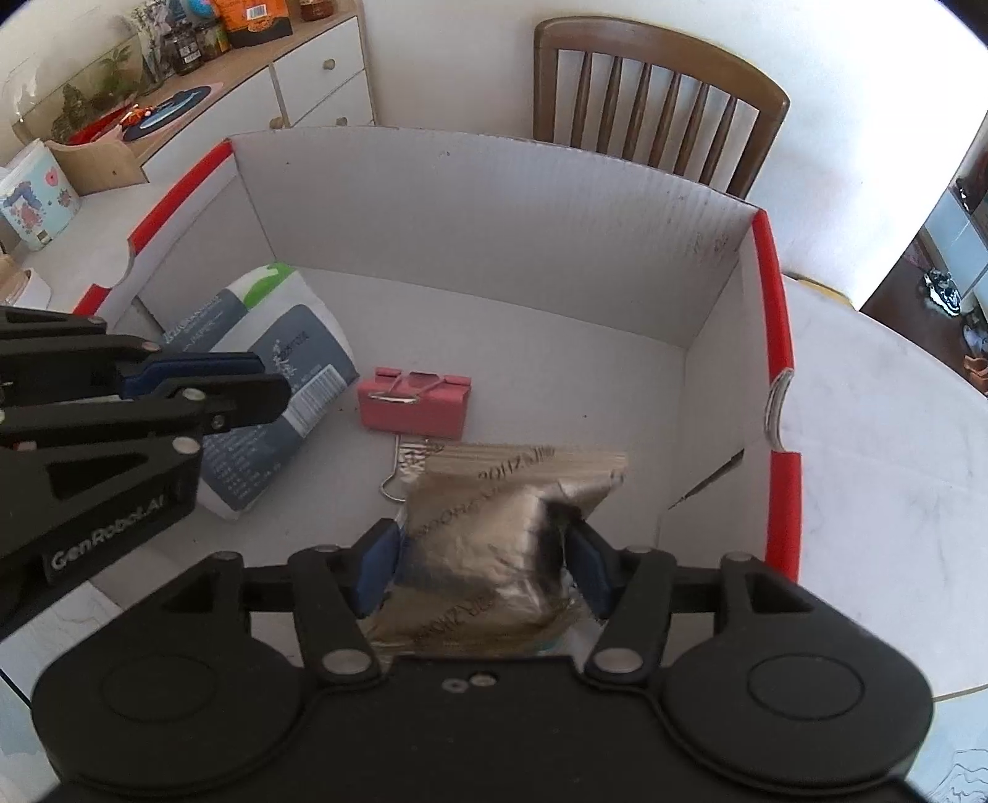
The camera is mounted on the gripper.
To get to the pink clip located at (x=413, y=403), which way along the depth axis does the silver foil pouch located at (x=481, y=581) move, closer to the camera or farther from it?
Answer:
farther
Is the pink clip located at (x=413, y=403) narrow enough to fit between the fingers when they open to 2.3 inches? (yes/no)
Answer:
yes
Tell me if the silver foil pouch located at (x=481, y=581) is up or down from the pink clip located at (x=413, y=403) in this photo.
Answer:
down
